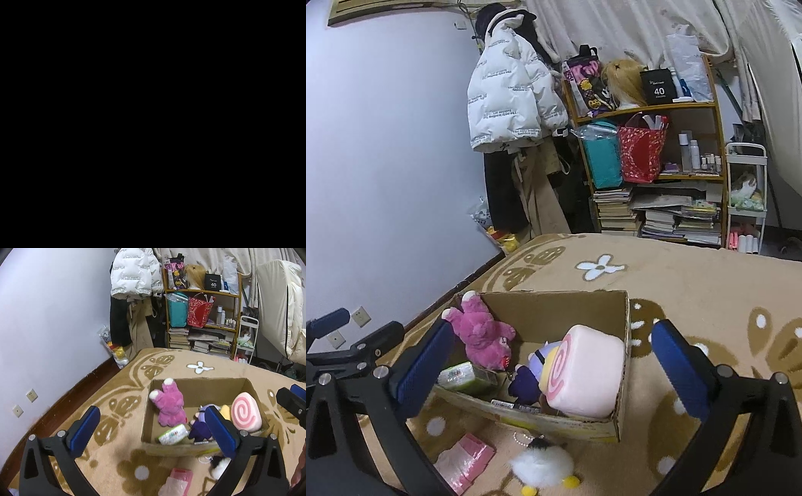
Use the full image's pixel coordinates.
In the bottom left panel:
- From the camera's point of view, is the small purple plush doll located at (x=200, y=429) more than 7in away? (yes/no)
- yes
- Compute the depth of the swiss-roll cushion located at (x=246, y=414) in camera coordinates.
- 6.7in
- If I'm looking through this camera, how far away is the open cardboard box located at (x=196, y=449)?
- 6.6in
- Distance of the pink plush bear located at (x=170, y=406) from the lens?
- 9.3in
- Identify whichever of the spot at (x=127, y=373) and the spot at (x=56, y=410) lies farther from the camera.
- the spot at (x=56, y=410)
